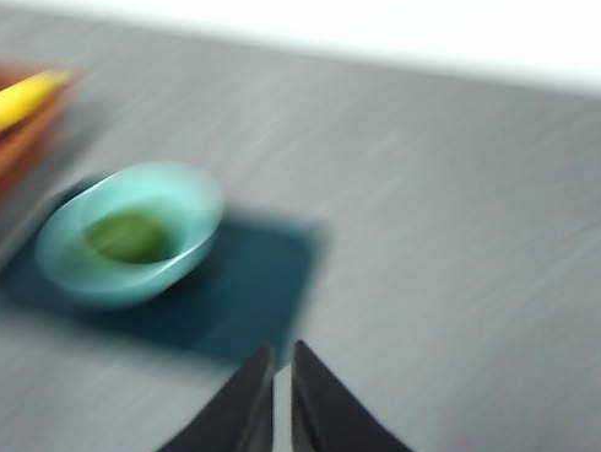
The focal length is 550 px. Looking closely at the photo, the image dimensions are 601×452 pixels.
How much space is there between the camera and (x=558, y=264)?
0.520 metres

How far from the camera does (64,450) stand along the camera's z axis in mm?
374

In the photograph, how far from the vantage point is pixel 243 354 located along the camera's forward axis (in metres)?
0.431

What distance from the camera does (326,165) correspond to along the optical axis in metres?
0.611

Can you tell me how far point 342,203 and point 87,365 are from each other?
28.5 cm

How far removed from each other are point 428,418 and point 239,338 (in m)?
0.154

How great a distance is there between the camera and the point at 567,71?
75.3cm

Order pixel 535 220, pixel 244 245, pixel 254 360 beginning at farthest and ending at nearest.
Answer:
pixel 535 220, pixel 244 245, pixel 254 360

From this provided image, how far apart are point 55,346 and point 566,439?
15.18 inches

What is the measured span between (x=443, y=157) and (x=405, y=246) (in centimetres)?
15.2

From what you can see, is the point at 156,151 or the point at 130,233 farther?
the point at 156,151

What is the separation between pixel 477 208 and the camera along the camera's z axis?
0.570 m

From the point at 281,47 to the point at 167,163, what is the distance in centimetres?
28.9

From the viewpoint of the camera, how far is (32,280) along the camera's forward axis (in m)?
0.471

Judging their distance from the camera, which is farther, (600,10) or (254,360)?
(600,10)

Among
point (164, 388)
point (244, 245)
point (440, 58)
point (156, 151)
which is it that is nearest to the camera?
point (164, 388)

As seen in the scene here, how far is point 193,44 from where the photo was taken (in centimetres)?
78.0

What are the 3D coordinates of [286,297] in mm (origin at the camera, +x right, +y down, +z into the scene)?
(-12, 61, 471)

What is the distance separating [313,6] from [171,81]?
0.230m

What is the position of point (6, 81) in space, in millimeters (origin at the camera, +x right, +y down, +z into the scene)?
(-323, -159, 600)

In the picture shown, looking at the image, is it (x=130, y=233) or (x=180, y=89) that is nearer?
(x=130, y=233)

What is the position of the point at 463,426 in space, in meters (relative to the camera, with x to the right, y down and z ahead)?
(0.116, 0.144, 0.402)

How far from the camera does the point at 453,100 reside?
709mm
